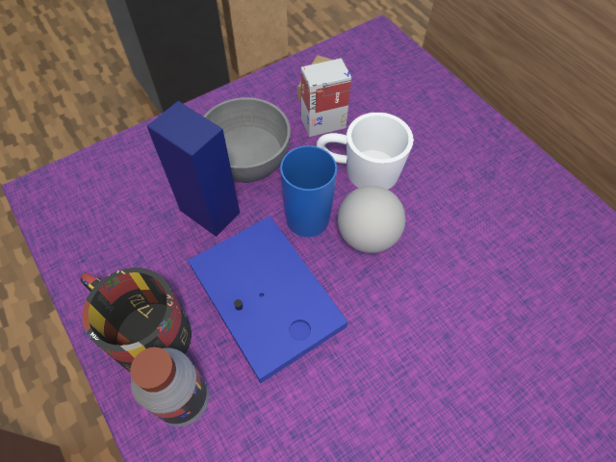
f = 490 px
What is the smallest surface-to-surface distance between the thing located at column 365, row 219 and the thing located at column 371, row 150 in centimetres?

2.1 centimetres.

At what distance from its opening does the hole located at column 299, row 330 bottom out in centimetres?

0.6 centimetres.

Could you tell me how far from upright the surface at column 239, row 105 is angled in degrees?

6°.

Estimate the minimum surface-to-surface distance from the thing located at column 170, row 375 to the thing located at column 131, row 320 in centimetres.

0.5 centimetres.

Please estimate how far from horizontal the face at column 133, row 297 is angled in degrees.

90°.

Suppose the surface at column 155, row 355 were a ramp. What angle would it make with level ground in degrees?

0°.

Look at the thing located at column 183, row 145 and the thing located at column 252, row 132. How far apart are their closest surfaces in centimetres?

1.6 centimetres.

